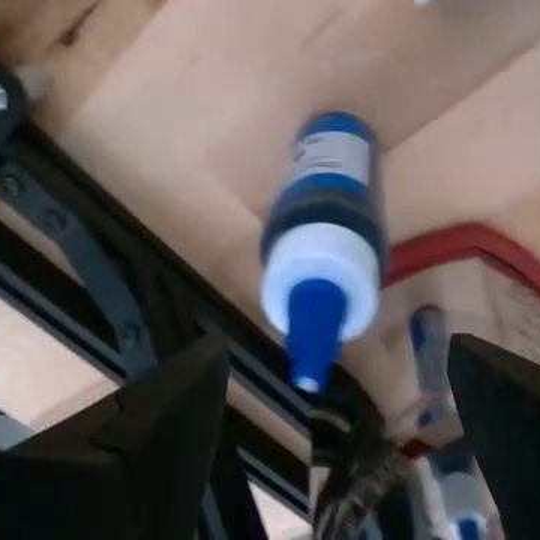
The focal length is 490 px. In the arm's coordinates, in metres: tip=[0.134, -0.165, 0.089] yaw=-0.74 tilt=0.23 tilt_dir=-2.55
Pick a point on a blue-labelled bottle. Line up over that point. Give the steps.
Blue-labelled bottle: at (326, 239)
Where the gripper would land: (342, 357)
Error right in the picture ~ -0.004 m
Error up in the picture ~ 0.021 m
Picture right, in the arm's axes = (cos(yaw), sin(yaw)) = (cos(-0.74), sin(-0.74)) = (0.738, -0.674)
Picture up, in the arm's axes = (-sin(yaw), cos(yaw)) = (0.674, 0.738)
Move = error right * picture right + error up * picture up = -0.004 * (0.738, -0.674) + 0.021 * (0.674, 0.738) = (0.011, 0.018) m
Goal = tip + move = (0.134, -0.165) + (0.011, 0.018) = (0.145, -0.147) m
Length of the move = sqrt(0.011**2 + 0.018**2) = 0.021 m
Lined up to begin with (within 0.02 m)? 0.021 >= 0.02, so no
